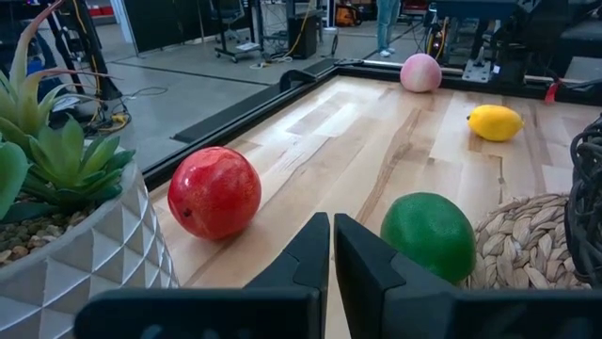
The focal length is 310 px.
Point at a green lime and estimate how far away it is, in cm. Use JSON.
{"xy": [425, 229], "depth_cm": 20.9}
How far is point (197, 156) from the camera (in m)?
0.266
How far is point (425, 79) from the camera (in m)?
0.628
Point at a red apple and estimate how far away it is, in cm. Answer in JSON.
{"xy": [213, 196], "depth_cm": 24.9}
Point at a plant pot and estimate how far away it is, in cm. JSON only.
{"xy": [109, 254], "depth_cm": 15.5}
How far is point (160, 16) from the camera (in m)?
4.854
